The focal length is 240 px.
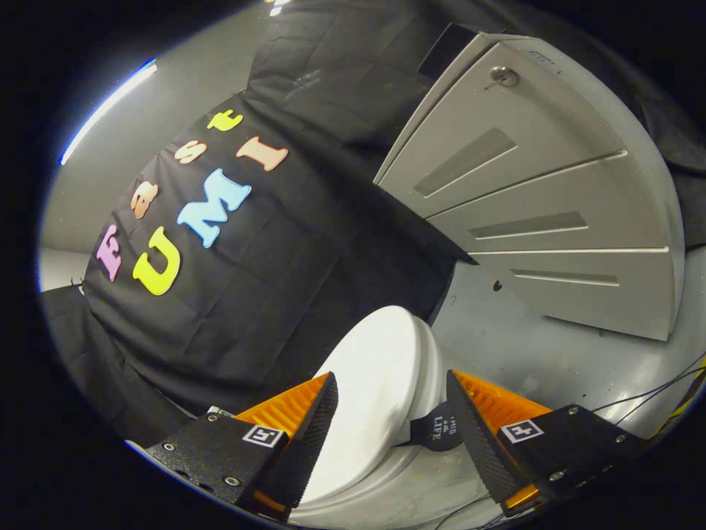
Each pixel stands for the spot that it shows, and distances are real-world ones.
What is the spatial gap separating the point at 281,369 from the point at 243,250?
0.639m

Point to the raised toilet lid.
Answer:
(373,383)

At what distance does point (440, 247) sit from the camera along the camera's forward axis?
1249mm

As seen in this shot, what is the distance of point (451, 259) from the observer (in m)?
1.309

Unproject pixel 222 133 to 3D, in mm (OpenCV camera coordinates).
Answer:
(-797, -870, 1048)

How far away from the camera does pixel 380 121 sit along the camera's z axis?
822mm

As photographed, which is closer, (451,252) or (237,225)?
(237,225)

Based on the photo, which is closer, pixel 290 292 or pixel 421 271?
pixel 290 292

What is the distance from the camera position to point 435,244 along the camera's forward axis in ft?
4.018

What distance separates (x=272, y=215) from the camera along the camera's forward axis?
1068 mm

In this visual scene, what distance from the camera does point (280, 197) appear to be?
1.081m

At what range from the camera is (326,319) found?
1.077 meters

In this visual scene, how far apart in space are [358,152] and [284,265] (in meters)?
0.693

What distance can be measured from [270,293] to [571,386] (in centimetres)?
111.9

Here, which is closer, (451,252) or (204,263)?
(204,263)

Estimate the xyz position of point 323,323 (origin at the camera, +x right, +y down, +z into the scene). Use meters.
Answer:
(-0.139, 0.304, 1.073)

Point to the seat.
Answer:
(387,471)

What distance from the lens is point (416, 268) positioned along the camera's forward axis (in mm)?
1233

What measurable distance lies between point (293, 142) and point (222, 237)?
2.117 feet
